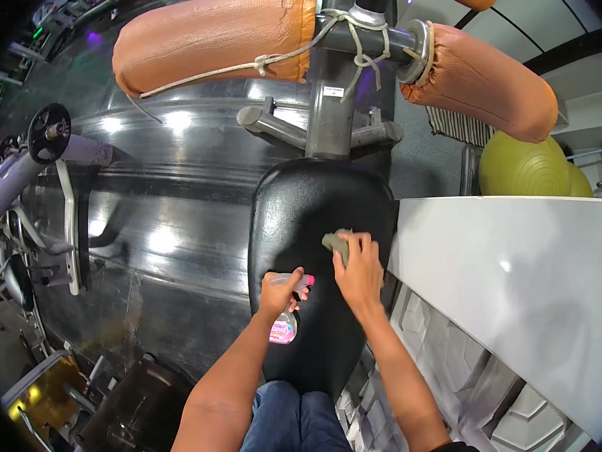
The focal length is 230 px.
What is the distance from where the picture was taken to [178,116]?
36.37 inches

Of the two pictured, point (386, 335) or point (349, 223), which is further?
point (349, 223)

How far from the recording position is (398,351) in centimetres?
31.1

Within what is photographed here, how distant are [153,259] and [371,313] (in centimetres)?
106.7

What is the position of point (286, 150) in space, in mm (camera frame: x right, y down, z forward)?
(-56, -286, 850)

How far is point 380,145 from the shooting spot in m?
0.87

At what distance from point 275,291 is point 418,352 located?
36.3 centimetres

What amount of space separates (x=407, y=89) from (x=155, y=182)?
1091 millimetres

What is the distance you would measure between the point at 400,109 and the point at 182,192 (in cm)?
107.5

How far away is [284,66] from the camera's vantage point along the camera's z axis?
19.3 cm

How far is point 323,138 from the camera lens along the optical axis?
469 millimetres

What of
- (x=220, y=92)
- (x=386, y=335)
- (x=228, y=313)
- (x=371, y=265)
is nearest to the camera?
(x=386, y=335)

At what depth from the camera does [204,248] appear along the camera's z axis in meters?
0.98

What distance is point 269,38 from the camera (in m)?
0.16

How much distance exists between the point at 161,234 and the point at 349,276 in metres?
0.95

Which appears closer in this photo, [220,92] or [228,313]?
[220,92]

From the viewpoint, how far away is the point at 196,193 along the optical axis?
37.17 inches

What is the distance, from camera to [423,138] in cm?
92.8

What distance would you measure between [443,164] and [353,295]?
36.20 inches

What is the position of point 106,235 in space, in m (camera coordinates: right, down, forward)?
(-1.112, 0.042, 0.965)

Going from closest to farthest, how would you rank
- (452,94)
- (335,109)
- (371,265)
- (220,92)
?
1. (452,94)
2. (371,265)
3. (335,109)
4. (220,92)

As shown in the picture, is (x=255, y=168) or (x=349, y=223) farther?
(x=255, y=168)

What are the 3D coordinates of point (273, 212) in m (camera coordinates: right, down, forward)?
(-0.055, -0.026, 0.454)
